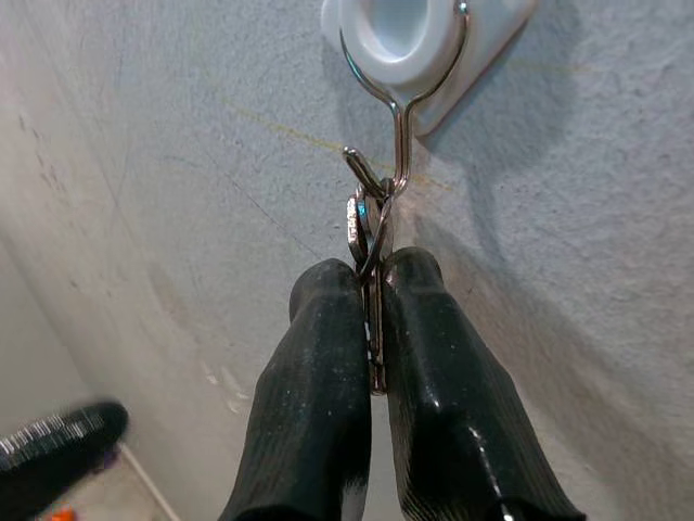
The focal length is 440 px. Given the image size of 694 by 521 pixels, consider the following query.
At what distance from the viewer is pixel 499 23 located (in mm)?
88

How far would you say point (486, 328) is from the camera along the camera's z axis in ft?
0.416

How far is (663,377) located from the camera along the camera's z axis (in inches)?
3.85

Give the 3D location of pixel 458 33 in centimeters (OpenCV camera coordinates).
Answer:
(2.3, -4.5, 9.1)

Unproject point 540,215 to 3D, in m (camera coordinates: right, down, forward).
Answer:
(0.045, -0.009, 0.102)

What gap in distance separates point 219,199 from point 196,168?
2.0 cm

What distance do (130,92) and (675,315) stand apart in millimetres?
248

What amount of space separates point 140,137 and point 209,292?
0.096 m

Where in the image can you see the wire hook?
(398, 130)

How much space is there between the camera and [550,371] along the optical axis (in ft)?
0.387

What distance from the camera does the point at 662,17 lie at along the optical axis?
74mm

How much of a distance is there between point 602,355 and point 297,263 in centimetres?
11.3

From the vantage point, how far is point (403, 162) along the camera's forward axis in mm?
109

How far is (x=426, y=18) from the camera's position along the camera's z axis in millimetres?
93

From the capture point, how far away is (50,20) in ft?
0.891

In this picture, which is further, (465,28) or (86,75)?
(86,75)

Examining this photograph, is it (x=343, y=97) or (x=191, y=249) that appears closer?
(x=343, y=97)
